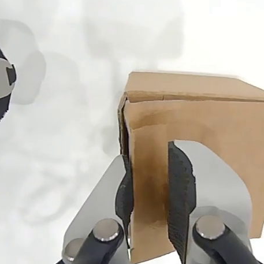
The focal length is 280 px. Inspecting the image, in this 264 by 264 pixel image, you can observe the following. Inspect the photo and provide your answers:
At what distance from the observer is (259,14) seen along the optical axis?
18.8 cm

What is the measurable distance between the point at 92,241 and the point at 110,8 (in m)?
0.169

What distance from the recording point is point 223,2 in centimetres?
19.0

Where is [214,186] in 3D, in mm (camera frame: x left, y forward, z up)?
(-26, 87, -18)

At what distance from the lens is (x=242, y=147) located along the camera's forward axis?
122mm

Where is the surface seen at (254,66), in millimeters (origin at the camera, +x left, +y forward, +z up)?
(-88, 198, 49)

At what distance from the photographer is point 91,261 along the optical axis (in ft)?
0.247

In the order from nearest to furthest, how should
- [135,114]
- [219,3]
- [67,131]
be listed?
[135,114] → [219,3] → [67,131]

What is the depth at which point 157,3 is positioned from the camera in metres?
0.198

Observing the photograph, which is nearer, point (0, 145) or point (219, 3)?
point (219, 3)

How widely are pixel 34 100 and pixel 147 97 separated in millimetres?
132

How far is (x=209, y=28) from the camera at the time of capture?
0.197 metres

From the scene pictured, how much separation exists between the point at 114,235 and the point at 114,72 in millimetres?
155

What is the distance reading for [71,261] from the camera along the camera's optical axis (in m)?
0.082

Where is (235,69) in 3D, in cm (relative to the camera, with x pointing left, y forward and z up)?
(-7.4, 20.1, 4.7)

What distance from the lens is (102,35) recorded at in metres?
0.211

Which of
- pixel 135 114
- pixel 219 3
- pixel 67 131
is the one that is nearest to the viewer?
pixel 135 114

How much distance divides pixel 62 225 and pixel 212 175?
0.213 metres

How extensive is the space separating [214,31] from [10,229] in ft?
0.832

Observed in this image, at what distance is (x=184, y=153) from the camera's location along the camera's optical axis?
10.5cm

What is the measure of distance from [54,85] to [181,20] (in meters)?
0.106
